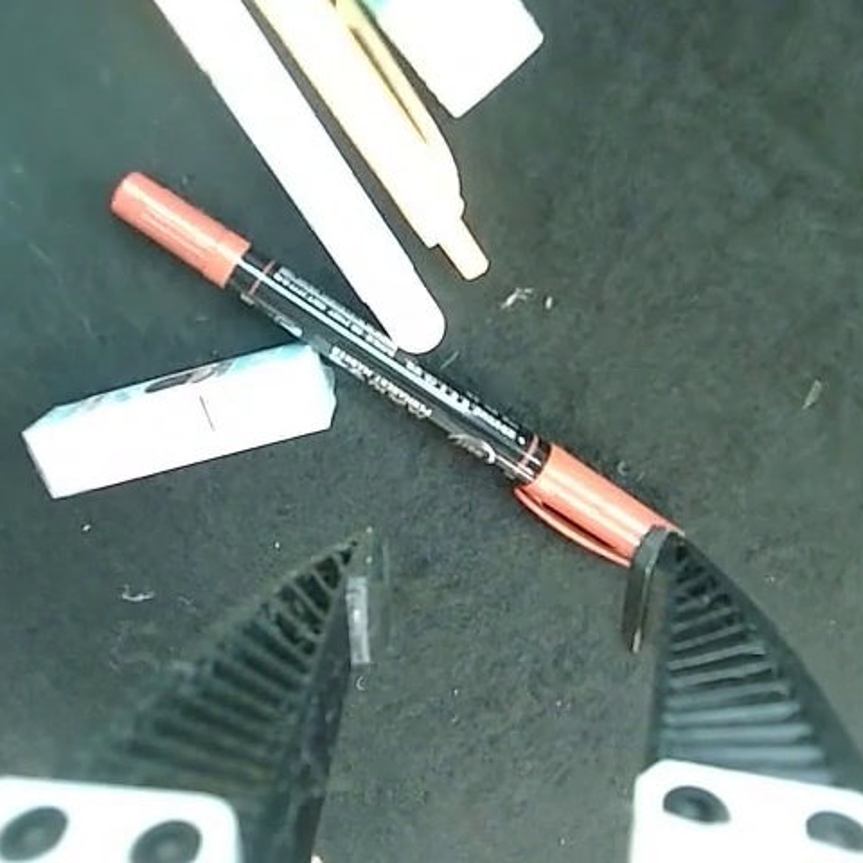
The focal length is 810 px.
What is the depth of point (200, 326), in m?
0.183
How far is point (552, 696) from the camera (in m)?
0.218
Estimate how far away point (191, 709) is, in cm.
9.3
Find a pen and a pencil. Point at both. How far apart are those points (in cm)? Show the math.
Pen: at (392, 369), depth ≈ 18.1 cm
Pencil: at (392, 126), depth ≈ 16.6 cm
Difference across the image ≈ 4.8 cm
Depth difference = 18.1 - 16.6 = 1.5 cm
Distance = √(difference across the image² + depth difference²) = √(4.8² + 1.5²) = 5.0 cm
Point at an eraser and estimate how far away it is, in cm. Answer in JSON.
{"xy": [184, 419], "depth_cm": 17.1}
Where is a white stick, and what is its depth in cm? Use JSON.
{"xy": [310, 171], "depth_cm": 16.7}
